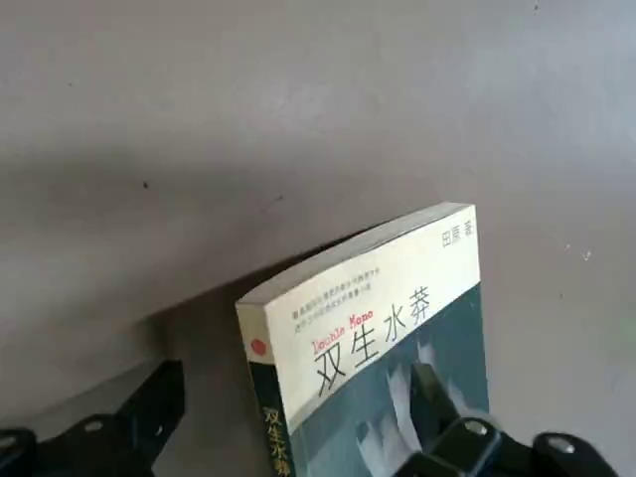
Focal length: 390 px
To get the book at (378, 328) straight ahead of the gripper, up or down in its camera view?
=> up
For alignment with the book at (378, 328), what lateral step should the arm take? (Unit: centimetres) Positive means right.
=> 3.4
